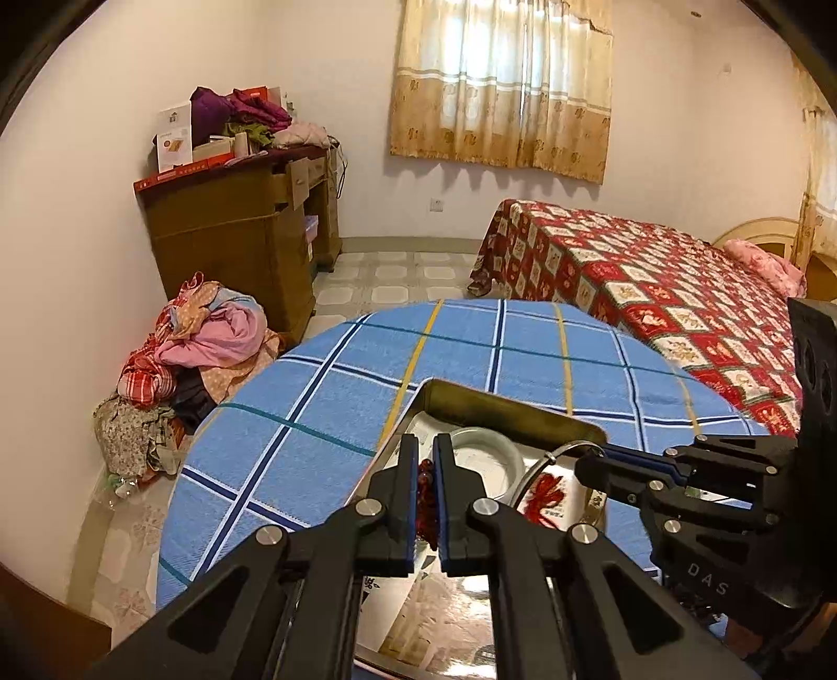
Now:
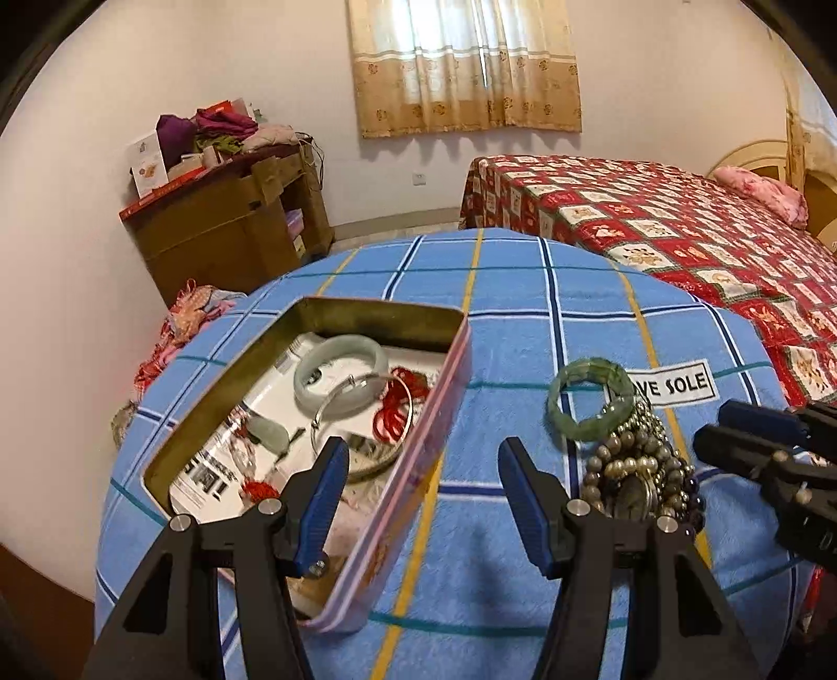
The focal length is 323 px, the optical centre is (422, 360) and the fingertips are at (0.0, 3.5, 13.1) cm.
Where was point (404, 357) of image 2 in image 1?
[532, 456]
